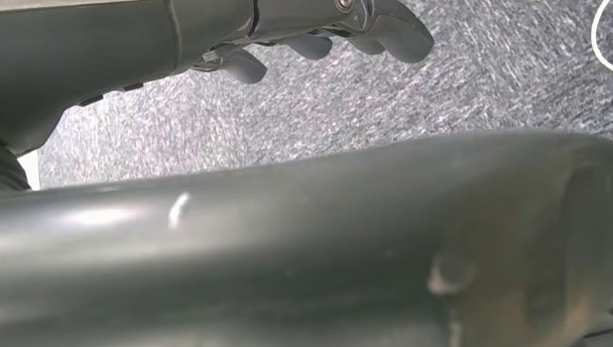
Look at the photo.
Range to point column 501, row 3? about 65.5 centimetres
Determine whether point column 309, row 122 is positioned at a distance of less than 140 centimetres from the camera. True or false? true
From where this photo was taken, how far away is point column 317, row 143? about 84.5 centimetres
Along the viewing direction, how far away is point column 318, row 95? about 85.6 centimetres
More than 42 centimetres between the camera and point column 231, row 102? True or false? true
